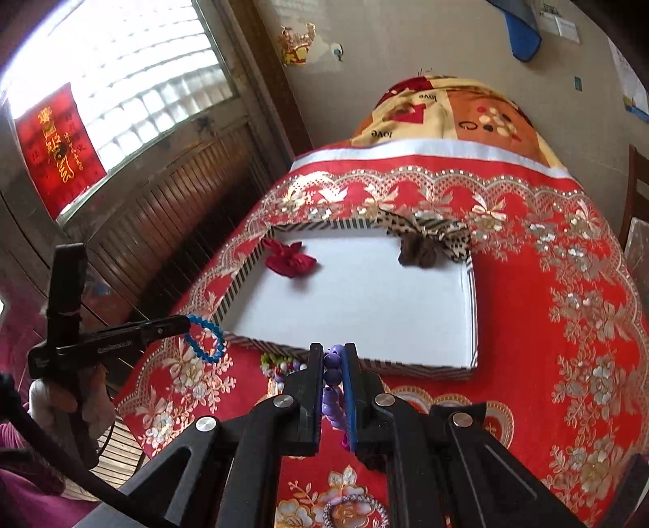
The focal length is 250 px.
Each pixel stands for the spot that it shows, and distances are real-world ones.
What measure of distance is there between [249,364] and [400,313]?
20.3 cm

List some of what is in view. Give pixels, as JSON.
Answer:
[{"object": "spiky blue plastic bracelet", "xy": [207, 337]}]

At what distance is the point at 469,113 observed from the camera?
0.454 m

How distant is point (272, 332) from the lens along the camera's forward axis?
32.8 centimetres

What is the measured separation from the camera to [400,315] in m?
0.289

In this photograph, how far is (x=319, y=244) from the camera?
0.420 m

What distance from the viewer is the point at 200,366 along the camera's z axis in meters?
0.327

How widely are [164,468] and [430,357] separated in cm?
25.5

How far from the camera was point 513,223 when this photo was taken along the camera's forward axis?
328 millimetres

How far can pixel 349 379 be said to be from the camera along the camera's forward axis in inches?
3.56

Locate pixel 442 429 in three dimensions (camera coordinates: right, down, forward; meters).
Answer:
(0.036, 0.044, 0.063)

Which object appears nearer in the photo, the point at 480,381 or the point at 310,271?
the point at 480,381

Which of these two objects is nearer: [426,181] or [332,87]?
[426,181]

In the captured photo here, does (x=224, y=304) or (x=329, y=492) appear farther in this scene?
(x=224, y=304)

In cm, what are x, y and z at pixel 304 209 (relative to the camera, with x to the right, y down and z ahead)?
(-4.9, -17.0, 52.3)

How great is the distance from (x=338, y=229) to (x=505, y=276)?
0.269 m

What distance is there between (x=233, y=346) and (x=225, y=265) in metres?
0.205

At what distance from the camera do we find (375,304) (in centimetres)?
31.1
